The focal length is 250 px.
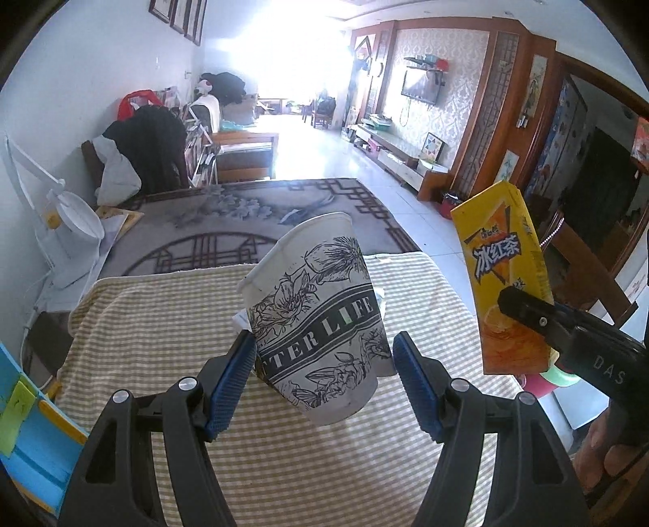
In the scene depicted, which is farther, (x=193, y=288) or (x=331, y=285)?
(x=193, y=288)

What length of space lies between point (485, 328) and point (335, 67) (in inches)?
212.32

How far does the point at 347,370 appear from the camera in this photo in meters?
0.094

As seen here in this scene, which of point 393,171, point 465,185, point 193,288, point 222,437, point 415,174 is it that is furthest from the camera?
point 393,171

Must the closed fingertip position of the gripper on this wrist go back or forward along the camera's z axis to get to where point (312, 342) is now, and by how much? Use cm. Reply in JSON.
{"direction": "back", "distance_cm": 3.3}

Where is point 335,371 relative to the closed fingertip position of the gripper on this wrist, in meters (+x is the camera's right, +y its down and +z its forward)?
(0.005, 0.004, -0.036)

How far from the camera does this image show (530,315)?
108mm

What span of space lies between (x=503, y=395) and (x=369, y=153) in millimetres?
3552

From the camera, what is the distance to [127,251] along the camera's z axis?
1.340 feet

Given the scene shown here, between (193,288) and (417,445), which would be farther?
(193,288)

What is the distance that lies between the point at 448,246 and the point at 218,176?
2038 millimetres

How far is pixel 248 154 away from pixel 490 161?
2.199 m

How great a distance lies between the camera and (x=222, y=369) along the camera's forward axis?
0.270ft

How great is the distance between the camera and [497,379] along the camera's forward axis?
0.316 metres

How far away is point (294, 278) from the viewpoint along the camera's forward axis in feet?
0.340

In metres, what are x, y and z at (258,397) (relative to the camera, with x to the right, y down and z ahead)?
(-0.081, 0.152, 0.272)

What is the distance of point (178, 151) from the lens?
27.93 inches

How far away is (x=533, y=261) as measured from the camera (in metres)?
0.116

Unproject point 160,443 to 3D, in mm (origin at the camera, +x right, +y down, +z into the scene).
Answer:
(-196, 203, 197)

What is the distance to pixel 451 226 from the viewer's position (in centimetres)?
224.8

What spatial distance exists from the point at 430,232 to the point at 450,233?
0.847ft

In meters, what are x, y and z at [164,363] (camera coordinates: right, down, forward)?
(-0.217, 0.123, 0.274)

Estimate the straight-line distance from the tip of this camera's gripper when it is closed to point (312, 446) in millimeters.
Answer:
196

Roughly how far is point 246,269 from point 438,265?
166.4 cm

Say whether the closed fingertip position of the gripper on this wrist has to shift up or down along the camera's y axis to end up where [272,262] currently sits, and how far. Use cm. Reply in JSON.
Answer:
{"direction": "up", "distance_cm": 4.0}

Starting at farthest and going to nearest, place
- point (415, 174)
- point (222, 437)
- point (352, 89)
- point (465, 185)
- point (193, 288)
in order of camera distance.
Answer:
point (352, 89)
point (415, 174)
point (465, 185)
point (193, 288)
point (222, 437)

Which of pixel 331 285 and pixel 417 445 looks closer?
pixel 331 285
